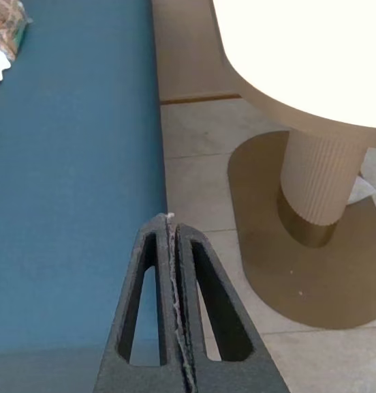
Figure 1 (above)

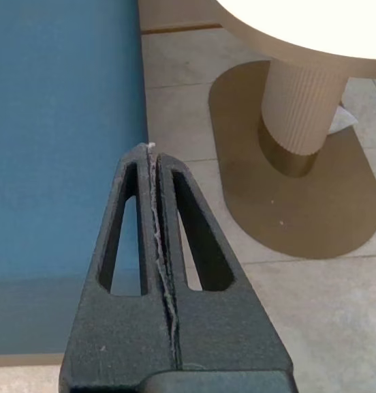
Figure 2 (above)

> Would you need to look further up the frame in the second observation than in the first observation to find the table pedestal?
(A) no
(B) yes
(B) yes
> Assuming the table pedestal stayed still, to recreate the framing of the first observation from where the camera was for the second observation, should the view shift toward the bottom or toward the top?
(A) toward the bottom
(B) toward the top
(B) toward the top
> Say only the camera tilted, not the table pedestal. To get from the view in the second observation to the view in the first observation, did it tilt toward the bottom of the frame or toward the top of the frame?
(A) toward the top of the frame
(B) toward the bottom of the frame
(A) toward the top of the frame
